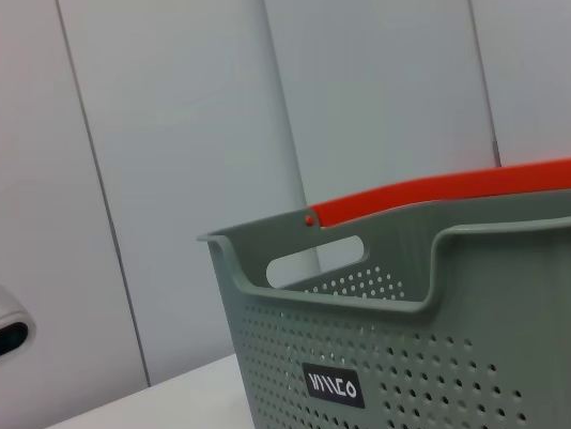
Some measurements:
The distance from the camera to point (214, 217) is 90.1 cm.
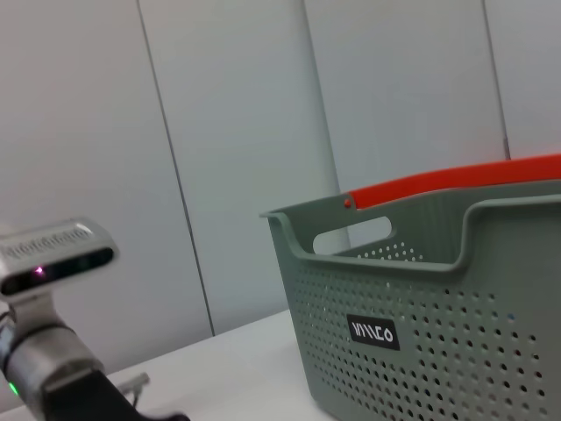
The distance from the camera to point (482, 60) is 59.0 cm.
